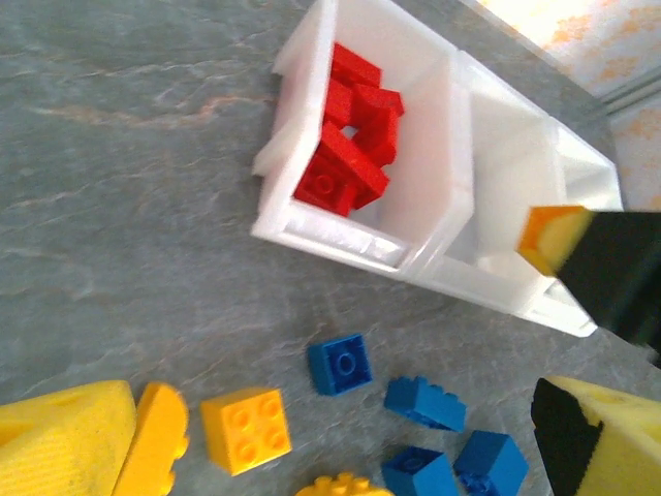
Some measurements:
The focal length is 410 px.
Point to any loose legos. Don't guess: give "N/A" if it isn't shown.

column 245, row 430

